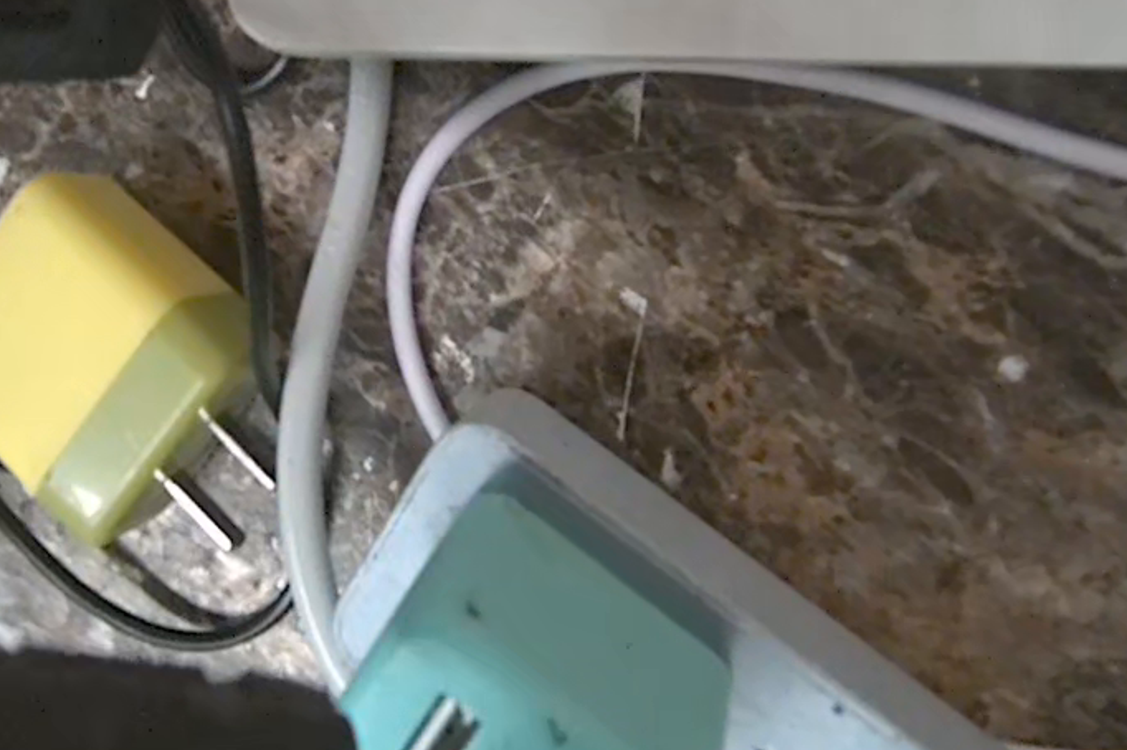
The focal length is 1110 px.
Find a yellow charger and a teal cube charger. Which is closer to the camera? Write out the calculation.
Yellow charger: pixel (88, 329), depth ≈ 17.6 cm
Teal cube charger: pixel (539, 701), depth ≈ 11.5 cm
Comparison: 11.5 < 17.6
Answer: teal cube charger
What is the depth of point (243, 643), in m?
0.20
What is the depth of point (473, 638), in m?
0.12
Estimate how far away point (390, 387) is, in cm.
19.6
